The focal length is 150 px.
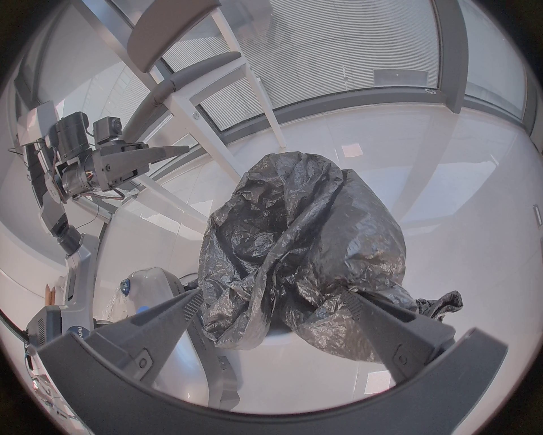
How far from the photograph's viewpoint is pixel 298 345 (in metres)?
0.29

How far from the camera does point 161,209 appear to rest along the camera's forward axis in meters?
0.90

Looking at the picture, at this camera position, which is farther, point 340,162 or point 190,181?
point 190,181

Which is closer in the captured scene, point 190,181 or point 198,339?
point 198,339

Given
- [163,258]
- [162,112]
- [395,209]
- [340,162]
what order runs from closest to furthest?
1. [162,112]
2. [395,209]
3. [340,162]
4. [163,258]

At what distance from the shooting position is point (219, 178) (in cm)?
74.6

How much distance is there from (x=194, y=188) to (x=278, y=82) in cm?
75.4

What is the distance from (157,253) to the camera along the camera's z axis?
27.72 inches

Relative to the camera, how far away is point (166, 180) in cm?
110.6

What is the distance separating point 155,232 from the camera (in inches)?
31.65

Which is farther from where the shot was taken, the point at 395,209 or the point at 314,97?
the point at 314,97

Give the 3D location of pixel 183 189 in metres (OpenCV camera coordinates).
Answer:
(-0.590, -0.194, 0.888)

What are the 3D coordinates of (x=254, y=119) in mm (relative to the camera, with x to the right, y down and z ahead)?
(-96, -577, 755)

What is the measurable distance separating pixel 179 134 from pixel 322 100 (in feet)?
2.38

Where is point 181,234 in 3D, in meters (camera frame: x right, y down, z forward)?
(-0.454, 0.087, 0.672)

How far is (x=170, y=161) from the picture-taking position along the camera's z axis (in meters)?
1.08

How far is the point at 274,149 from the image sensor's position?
0.65 meters

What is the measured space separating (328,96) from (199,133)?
2.467 ft

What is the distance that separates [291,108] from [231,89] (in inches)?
13.54

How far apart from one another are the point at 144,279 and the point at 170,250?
436mm

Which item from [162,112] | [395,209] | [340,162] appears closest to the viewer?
[162,112]

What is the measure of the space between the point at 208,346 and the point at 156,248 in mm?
766

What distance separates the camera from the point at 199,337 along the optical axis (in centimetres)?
21.5
